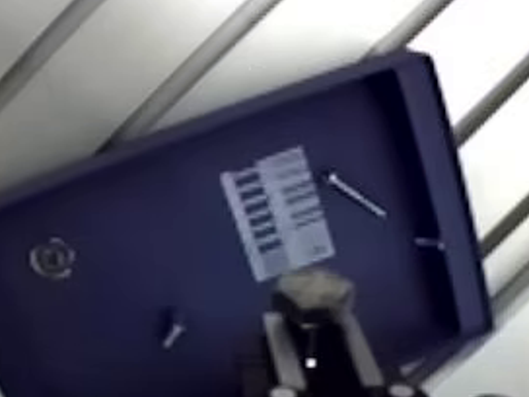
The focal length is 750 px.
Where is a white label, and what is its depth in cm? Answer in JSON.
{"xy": [275, 215], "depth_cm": 30.9}
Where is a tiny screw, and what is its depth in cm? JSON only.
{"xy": [174, 327], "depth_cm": 32.3}
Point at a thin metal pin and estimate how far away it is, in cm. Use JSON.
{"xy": [356, 195], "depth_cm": 30.3}
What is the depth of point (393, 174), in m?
0.304
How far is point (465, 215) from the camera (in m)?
0.288
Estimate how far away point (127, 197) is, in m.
0.306
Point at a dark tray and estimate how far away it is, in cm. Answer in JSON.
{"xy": [113, 290], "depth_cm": 32.0}
